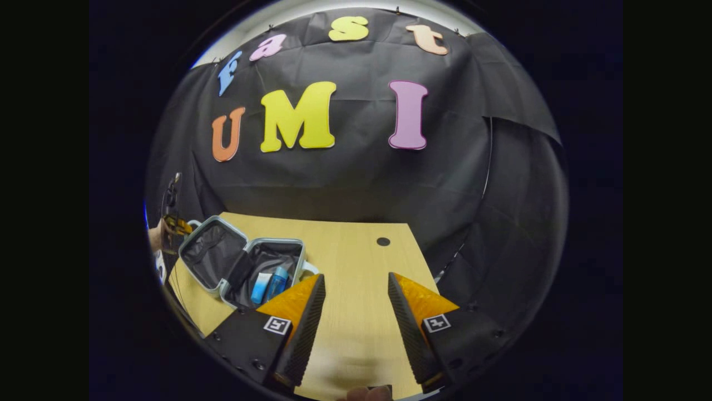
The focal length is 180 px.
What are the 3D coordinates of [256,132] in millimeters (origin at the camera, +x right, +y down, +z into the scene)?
(-443, -440, 665)

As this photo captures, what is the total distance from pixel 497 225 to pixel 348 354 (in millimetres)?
883

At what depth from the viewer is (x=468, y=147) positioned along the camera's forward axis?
667mm

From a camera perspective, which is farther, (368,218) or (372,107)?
(368,218)

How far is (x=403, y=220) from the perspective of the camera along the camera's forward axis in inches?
34.21

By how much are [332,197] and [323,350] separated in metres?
0.685

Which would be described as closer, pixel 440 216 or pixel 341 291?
pixel 341 291

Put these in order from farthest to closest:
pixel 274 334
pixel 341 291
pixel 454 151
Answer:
1. pixel 454 151
2. pixel 341 291
3. pixel 274 334

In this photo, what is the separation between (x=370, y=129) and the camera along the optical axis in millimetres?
658

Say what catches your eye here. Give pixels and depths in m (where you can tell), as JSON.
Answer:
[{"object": "open grey hard-shell suitcase", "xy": [233, 262]}, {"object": "bare wooden worktop", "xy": [356, 267], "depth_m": 0.602}]

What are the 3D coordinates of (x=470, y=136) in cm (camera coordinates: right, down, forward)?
(53.8, -42.1, 63.9)

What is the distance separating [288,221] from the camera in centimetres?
86.3

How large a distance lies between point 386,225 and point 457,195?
1.291 ft

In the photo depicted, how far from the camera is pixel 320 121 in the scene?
650 millimetres

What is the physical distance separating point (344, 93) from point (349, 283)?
2.636 feet

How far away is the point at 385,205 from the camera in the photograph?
2.730 feet

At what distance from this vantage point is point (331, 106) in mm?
614

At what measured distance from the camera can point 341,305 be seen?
45.0cm
